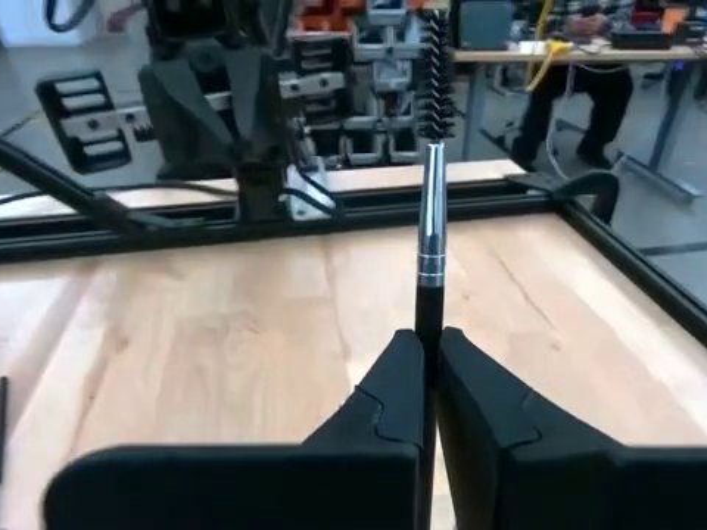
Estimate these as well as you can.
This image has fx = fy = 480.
Find the real distance, not the image one, between the point at (629, 314) and the point at (371, 273).
0.245 metres
Does the point at (461, 190) or the point at (651, 398) sit farther from the camera?
the point at (461, 190)
What's the camera's distance to the point at (629, 314)?
0.423 metres
I want to know how far the point at (19, 239) is from the camera.
0.519 metres
What is the distance between the camera and the point at (452, 436)?
0.084 metres
Could you tell me how far apart the point at (673, 225) and the point at (461, 190) really are?
2.178 metres
Camera distance of the point at (371, 273)?
0.486 metres
How far does the point at (673, 225) lie from the point of view of this shot?
2.248 metres
